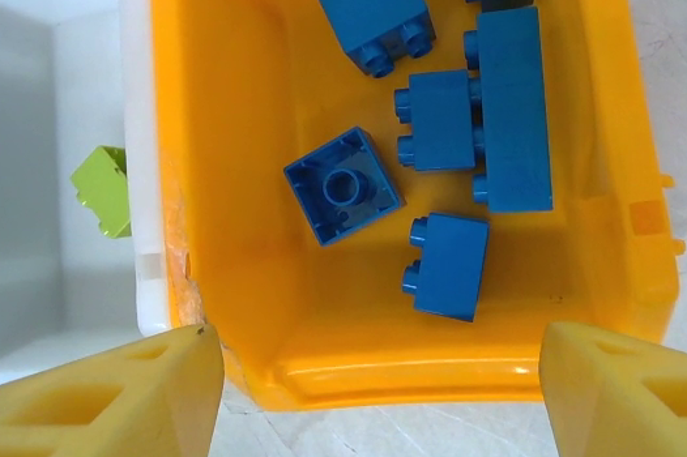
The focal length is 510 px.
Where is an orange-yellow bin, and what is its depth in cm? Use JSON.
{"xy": [222, 38], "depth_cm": 16.0}
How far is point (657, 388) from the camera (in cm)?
6.9
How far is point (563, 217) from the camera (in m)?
0.182
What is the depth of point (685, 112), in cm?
17.9
